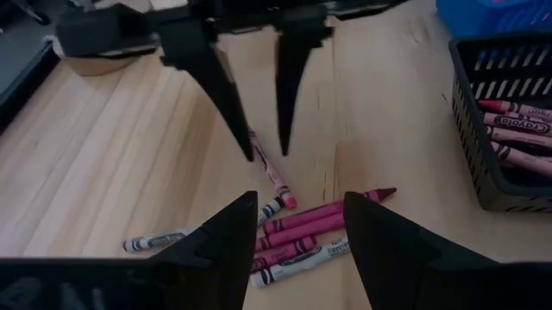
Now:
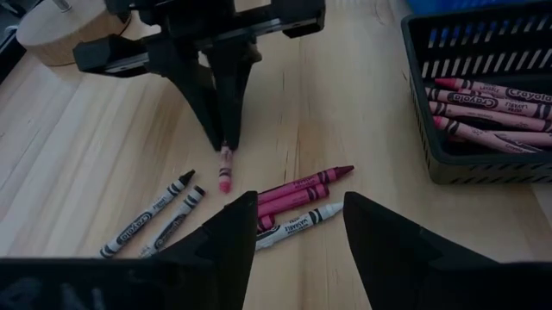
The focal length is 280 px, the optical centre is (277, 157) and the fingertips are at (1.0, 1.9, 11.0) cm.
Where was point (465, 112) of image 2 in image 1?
[513, 136]
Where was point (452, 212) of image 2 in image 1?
[505, 241]
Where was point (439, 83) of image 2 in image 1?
[483, 106]
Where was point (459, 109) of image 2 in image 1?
[507, 133]
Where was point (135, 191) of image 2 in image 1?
[169, 206]
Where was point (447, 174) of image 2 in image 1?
[504, 202]
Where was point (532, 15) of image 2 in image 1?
out of view
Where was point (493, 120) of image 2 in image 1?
[546, 146]
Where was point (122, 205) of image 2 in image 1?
[155, 219]
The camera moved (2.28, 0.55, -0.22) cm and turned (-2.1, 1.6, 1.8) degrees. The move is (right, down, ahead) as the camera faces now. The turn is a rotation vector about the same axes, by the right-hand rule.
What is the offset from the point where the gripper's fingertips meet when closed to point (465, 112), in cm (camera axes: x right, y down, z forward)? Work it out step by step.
Match in image 1: (513, 136)
Lens distortion: small
Corrected for the turn = (513, 136) rotated by (2.1, -1.6, -1.8) degrees = (500, 119)
Shift in x = 500 − 465 = 35 px
Pixels from centre = 500 − 277 = 223 px
Depth = (focal length × move right − pixels from centre × move ahead) / shift = (280 × 2.28 − 223 × (-0.22)) / 35 = (638.4 − (-49.06)) / 35 = 687.46 / 35 = 19.6 cm
Right of the camera = (x − centre x) × depth / focal length = (465 − 277) × 19.6 / 280 = 13.2 cm
Down from the camera = (y − centre y) × depth / focal length = (112 − 157) × 19.6 / 280 = -3.2 cm
From the fingertips = (right, down, depth) − fingertips = (13.2, -3.2, 19.6) − (1.0, 1.9, 11.0) = (12.2, -5.1, 8.6) cm
Between the fingers? no
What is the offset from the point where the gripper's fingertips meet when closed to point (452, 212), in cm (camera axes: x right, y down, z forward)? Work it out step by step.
Match in image 1: (505, 241)
Lens distortion: small
Corrected for the turn = (505, 241) rotated by (2.1, -1.6, -1.8) degrees = (492, 221)
Shift in x = 492 − 452 = 40 px
Pixels from centre = 492 − 277 = 215 px
Depth = (focal length × move right − pixels from centre × move ahead) / shift = (280 × 2.28 − 215 × (-0.22)) / 40 = (638.4 − (-47.3)) / 40 = 685.7 / 40 = 17.1 cm
Right of the camera = (x − centre x) × depth / focal length = (452 − 277) × 17.1 / 280 = 10.7 cm
Down from the camera = (y − centre y) × depth / focal length = (212 − 157) × 17.1 / 280 = 3.4 cm
From the fingertips = (right, down, depth) − fingertips = (10.7, 3.4, 17.1) − (1.0, 1.9, 11.0) = (9.7, 1.5, 6.1) cm
Between the fingers? no
